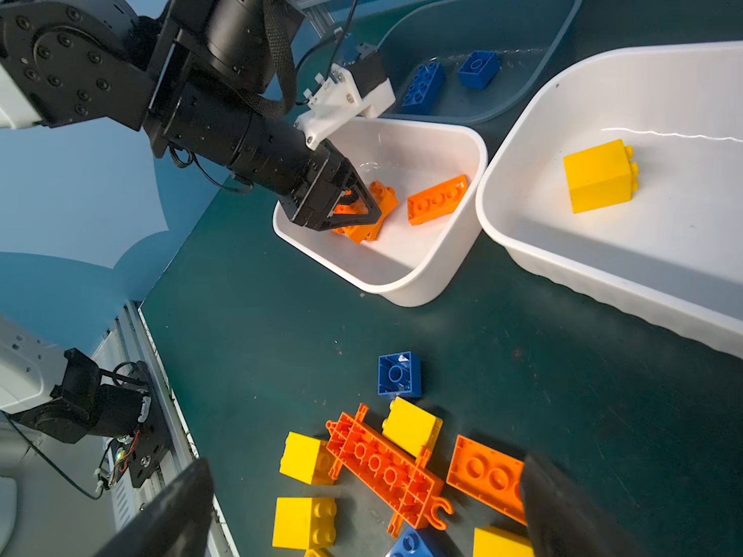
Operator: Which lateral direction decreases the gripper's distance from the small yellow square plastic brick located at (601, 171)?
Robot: right
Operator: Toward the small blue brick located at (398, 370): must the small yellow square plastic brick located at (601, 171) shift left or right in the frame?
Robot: left
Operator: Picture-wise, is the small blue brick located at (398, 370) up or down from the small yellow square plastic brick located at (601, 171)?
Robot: down
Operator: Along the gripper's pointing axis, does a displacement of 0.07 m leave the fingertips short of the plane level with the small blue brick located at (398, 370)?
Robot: yes
